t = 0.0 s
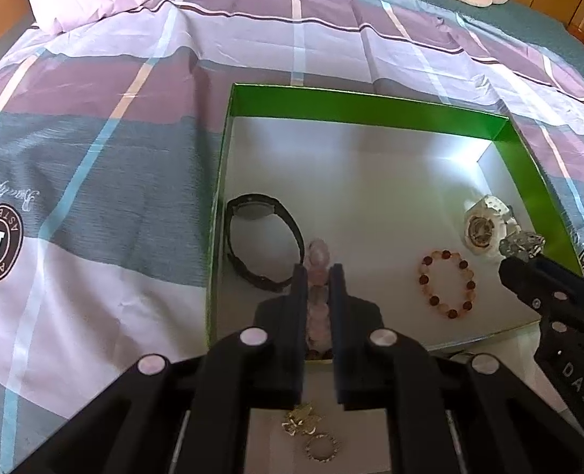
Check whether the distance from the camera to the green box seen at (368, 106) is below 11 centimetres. No
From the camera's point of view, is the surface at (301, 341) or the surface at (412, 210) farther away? surface at (412, 210)
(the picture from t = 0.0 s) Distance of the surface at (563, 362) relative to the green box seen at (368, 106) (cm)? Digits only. 24.1
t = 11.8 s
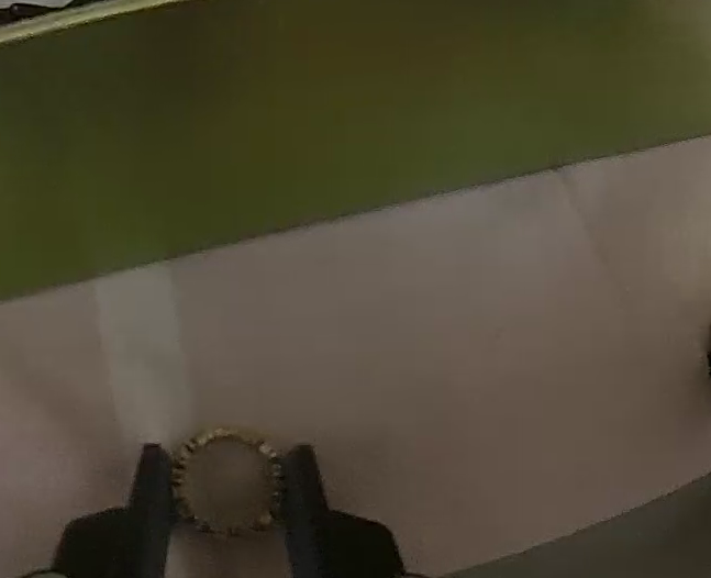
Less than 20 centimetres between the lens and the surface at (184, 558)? Yes
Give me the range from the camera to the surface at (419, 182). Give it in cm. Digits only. 14.7
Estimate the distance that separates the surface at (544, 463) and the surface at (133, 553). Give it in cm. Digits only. 8.8
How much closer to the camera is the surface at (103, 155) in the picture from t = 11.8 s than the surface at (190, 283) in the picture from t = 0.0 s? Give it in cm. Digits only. 13.5
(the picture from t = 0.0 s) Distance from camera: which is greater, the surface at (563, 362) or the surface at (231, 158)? surface at (231, 158)
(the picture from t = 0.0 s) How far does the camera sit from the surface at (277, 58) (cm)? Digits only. 38.2
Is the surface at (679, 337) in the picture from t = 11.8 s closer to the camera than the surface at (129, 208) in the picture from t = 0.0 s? Yes
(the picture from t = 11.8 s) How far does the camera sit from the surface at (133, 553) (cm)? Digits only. 8.3
